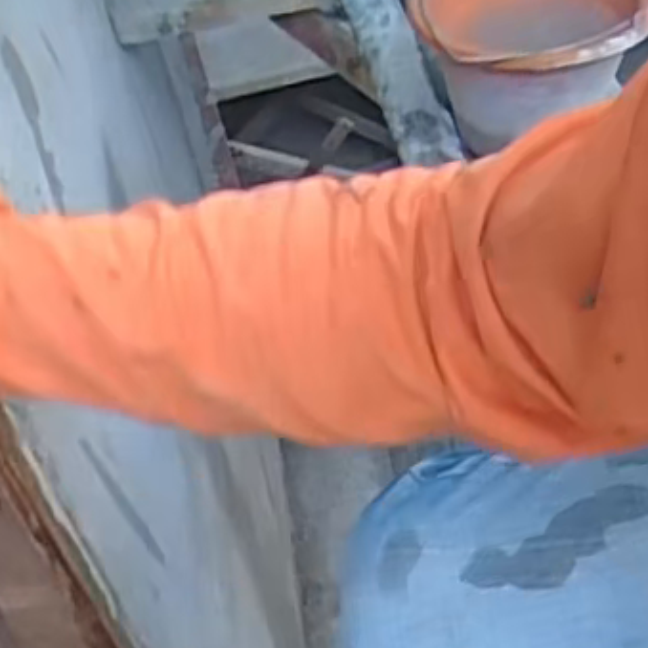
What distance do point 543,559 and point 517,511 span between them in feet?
0.083

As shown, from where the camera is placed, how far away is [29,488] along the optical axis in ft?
2.989

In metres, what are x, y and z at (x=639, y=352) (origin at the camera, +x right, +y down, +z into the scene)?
(0.088, 0.008, 0.300)

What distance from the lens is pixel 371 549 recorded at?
500 millimetres

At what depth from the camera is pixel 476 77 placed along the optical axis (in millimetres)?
1077

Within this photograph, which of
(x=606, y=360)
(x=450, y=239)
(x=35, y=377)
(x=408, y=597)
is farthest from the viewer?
(x=408, y=597)

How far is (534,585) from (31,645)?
67.0cm

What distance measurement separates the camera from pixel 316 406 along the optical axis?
400 millimetres

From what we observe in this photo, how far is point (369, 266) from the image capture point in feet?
1.253

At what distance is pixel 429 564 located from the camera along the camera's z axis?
18.79 inches

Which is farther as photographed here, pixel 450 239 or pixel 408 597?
pixel 408 597

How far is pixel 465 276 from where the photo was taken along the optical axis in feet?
1.178

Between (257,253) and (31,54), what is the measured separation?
4.412ft

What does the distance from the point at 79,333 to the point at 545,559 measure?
21.8 centimetres

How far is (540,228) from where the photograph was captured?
32.3cm

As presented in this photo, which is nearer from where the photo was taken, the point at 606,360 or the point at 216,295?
the point at 606,360

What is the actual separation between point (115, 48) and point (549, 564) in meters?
1.628

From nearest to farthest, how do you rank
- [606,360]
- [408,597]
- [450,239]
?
[606,360]
[450,239]
[408,597]

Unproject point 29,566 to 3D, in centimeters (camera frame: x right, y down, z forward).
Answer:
(-24.3, 20.0, 92.9)

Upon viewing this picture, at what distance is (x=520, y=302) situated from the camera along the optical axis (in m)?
0.330

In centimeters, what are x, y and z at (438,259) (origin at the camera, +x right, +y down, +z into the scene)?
(3.9, -2.2, 36.8)

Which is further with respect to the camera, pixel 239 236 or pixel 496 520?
pixel 496 520

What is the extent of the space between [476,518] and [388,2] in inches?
47.99
